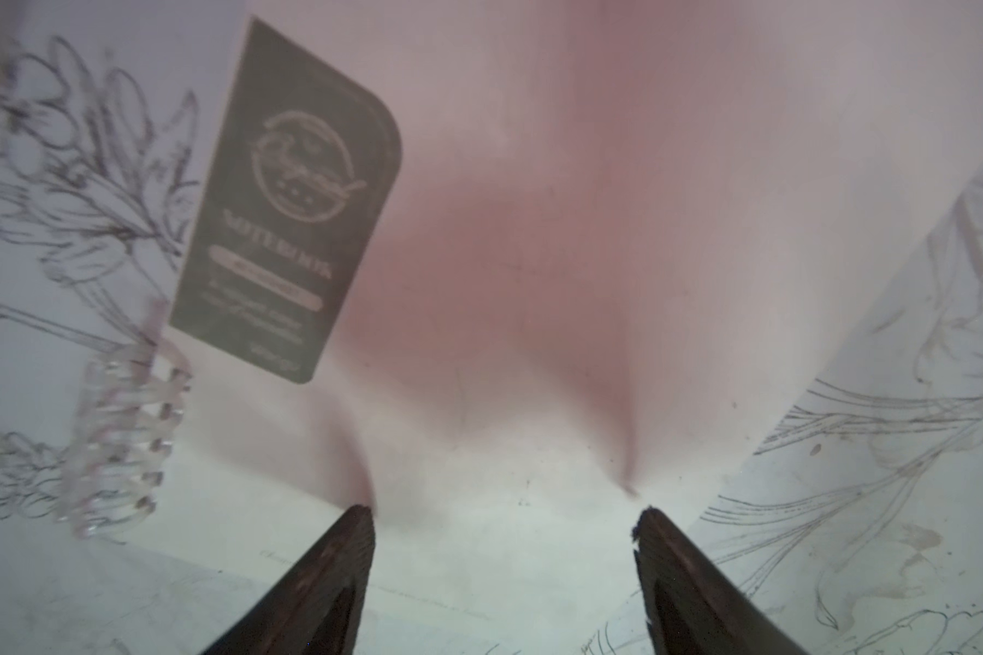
1. Find the gripper displacement, left-right and up-down in the camera view, that aligns it with the leaf at pixel [165, 160].
Left by 70 mm and up by 82 mm.
2. Give me the in-plane correction for aiming the gripper at the small cream notebook at pixel [675, 180].
Right by 37 mm and up by 77 mm.
3. What's the remaining forward stroke to the leaf at pixel [165, 160]?
About 19 mm.
4. If the hand keeps moving straight where it points, how far until the fingertips are level with the small cream notebook at pixel [675, 180]?
About 22 mm.
